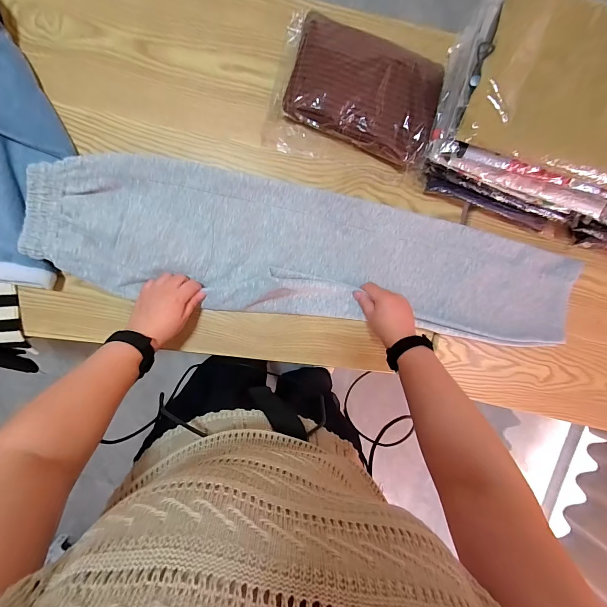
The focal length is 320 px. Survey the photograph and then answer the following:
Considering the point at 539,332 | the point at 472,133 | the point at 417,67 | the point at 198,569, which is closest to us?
the point at 198,569

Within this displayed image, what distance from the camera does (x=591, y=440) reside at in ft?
4.34

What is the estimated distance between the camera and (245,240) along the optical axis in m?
0.53

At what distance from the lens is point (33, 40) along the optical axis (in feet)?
1.57

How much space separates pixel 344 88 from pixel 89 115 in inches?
15.56

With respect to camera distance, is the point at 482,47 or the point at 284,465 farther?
the point at 482,47

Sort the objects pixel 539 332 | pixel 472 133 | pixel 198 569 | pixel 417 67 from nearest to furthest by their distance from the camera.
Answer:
pixel 198 569 < pixel 472 133 < pixel 417 67 < pixel 539 332

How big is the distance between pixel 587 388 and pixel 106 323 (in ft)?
2.94

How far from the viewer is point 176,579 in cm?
15.3

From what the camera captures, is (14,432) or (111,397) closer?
(14,432)

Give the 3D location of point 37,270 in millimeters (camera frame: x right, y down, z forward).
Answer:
(-404, -50, 489)

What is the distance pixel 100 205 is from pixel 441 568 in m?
0.56

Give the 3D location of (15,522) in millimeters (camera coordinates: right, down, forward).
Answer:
(-214, 163, 240)

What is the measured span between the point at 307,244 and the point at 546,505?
1714 millimetres

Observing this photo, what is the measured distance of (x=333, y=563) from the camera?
179 millimetres

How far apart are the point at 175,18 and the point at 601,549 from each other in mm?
2031

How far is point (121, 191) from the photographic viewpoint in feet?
1.60

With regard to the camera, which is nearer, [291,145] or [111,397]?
[111,397]

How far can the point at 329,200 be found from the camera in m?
0.53

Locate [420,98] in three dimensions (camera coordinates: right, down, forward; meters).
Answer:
(0.179, -0.314, 0.492)

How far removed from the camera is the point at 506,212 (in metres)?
0.55

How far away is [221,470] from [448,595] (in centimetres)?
15.4

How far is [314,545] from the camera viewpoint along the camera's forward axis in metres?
0.19
